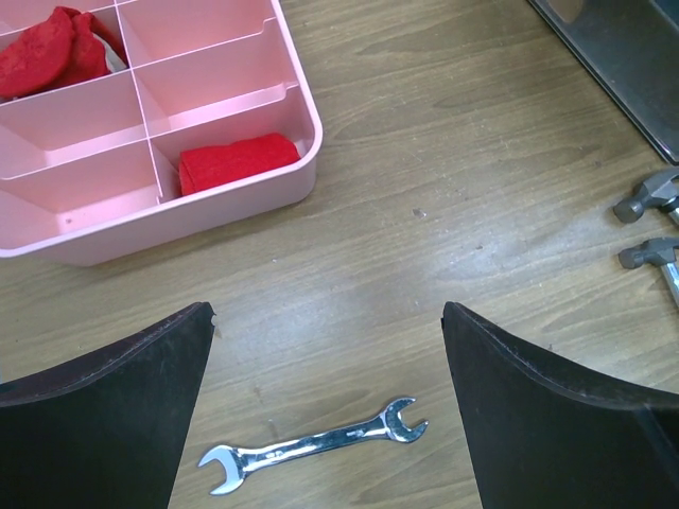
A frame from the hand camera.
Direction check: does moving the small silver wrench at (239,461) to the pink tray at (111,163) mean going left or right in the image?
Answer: Left.
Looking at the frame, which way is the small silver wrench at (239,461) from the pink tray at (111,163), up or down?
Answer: Down.
